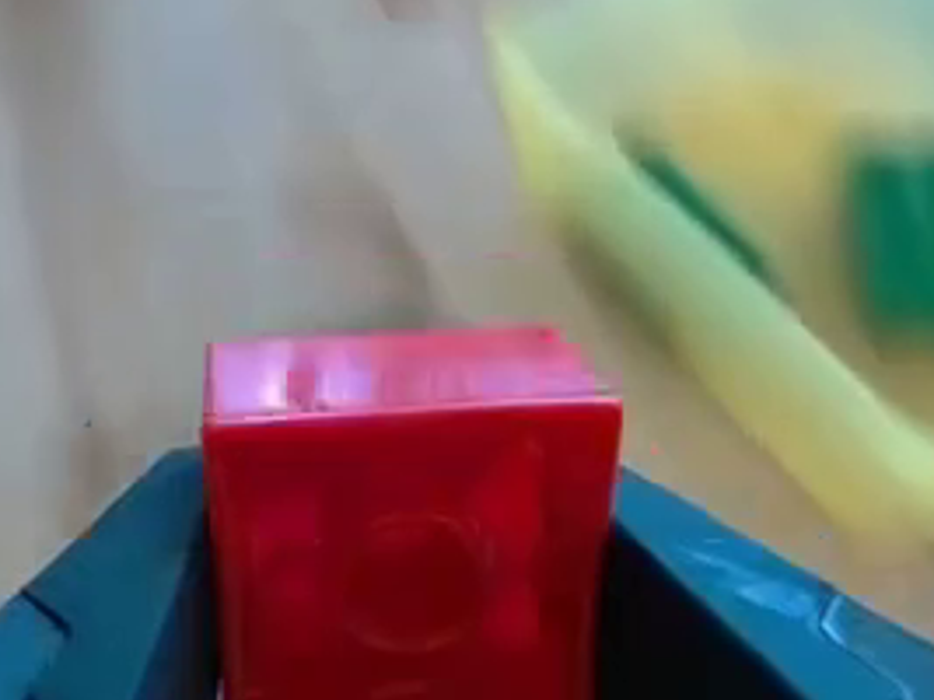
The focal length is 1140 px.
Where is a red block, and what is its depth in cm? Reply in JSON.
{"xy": [411, 449], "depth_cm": 8.3}
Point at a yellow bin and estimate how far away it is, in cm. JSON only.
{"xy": [799, 26], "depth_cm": 38.1}
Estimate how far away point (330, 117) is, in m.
0.421
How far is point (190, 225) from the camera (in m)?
0.400
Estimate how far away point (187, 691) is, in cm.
8.0
